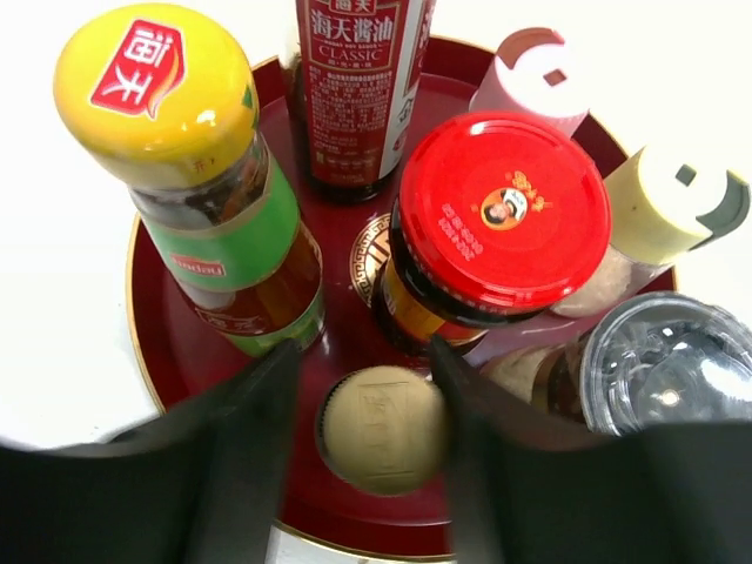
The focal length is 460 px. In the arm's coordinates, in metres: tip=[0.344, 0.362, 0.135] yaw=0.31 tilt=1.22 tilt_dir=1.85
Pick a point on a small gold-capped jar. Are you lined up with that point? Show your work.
Small gold-capped jar: pixel (387, 429)
Going straight down, the gripper lands at: (355, 389)
Offset right in the image ≈ 0.004 m
Offset up in the image ≈ -0.027 m
Image right, in the arm's axes = (cos(yaw), sin(yaw)) = (cos(0.31), sin(0.31)) = (0.952, 0.305)
Image up, in the arm's axes = (-sin(yaw), cos(yaw)) = (-0.305, 0.952)
Move = offset right × image right + offset up × image up = 0.004 × (0.952, 0.305) + (-0.027) × (-0.305, 0.952) = (0.012, -0.024) m
Target = tip + move = (0.344, 0.362) + (0.012, -0.024) = (0.356, 0.338) m
Distance to move = √(0.012² + (-0.024)²) = 0.027 m
Lined up (within 0.02 m)? 0.027 ≥ 0.02, so no
